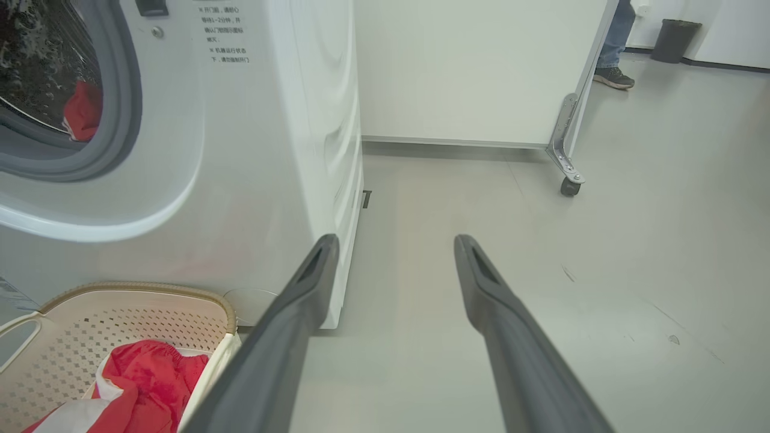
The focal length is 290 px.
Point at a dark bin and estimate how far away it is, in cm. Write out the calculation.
Location: (675, 39)
Endpoints: (658, 35), (689, 45)
Size in the image = sqrt((689 - 658)**2 + (45 - 35)**2) = 33 px
Actual size ~ 22.4 cm
Depth = focal length * actual size / size in the image = 290 * 22.4 / 33 = 196.8 cm
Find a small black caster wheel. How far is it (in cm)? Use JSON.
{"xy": [569, 186], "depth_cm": 75.2}
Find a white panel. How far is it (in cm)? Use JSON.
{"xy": [474, 66], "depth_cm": 70.6}
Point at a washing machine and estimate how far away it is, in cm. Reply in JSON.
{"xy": [240, 150], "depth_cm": 25.9}
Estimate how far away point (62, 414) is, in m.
0.258
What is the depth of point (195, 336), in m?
0.428
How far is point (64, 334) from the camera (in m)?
0.371
